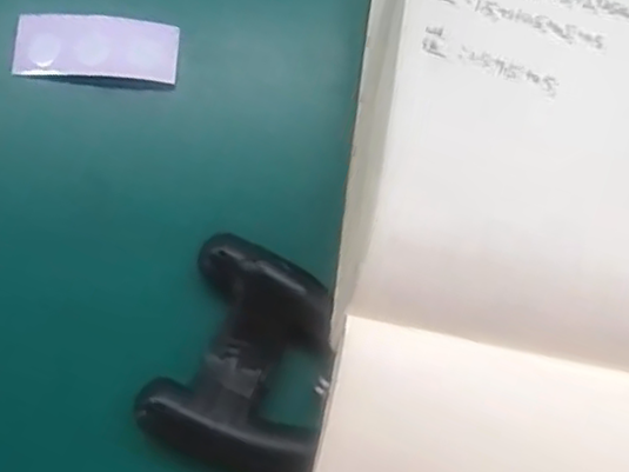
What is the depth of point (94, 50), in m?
0.220
